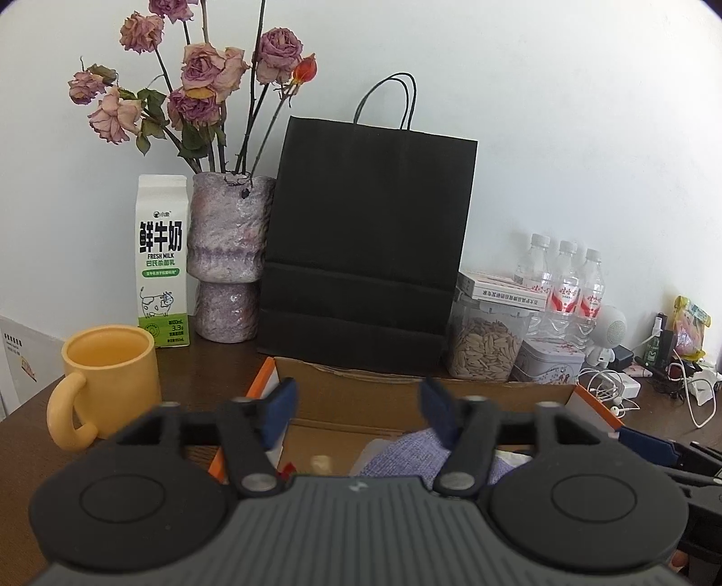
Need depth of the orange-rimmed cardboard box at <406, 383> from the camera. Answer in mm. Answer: 299 mm.
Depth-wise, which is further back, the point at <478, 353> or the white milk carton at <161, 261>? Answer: The point at <478, 353> is farther.
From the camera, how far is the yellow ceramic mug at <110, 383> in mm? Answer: The yellow ceramic mug at <110, 383> sits about 211 mm away.
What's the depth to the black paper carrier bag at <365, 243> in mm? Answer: Estimated at 424 mm.
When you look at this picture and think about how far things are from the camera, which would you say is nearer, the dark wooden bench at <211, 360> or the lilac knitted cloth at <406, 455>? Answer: The lilac knitted cloth is closer.
